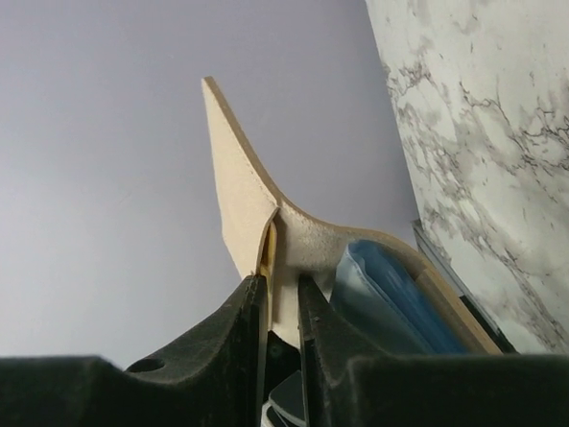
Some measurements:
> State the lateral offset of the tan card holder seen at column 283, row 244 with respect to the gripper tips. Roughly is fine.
1 millimeter right.
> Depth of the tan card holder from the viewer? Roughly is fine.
About 140 millimeters.
